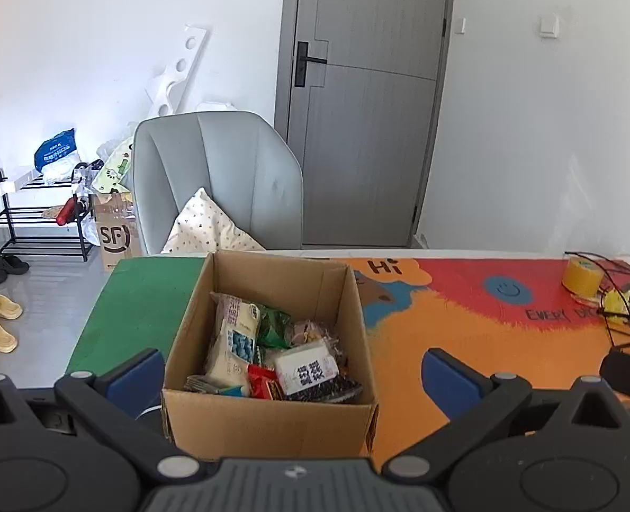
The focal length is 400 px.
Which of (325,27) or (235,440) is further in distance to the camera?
(325,27)

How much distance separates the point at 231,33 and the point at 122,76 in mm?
577

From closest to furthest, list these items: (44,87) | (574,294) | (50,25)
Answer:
1. (574,294)
2. (50,25)
3. (44,87)

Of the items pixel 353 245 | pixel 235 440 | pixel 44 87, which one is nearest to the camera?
pixel 235 440

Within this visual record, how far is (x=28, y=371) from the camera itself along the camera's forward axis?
46.05 inches

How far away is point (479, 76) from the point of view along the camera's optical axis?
155.6 cm

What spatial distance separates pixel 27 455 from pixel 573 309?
733 mm

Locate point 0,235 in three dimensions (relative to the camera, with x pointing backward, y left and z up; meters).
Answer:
(-1.831, 1.899, 0.130)

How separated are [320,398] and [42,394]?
24.1 centimetres

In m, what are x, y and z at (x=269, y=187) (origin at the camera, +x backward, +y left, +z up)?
(-1.041, 0.122, 0.184)

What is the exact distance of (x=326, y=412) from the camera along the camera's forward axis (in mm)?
255

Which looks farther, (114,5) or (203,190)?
(114,5)

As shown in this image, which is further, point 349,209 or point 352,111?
point 349,209

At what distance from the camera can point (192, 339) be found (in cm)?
33.1

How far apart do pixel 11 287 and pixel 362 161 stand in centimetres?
197.8

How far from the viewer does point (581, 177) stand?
102.0 cm

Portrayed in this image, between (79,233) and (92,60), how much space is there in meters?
0.895

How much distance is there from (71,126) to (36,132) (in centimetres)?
22.9

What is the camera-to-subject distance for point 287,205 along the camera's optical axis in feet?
3.455

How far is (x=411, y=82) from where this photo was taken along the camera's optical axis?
1892 mm

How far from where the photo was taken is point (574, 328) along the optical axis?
526mm

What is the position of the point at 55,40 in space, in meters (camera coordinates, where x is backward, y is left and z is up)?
(-1.448, 1.290, 1.100)

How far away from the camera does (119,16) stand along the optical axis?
4.843ft
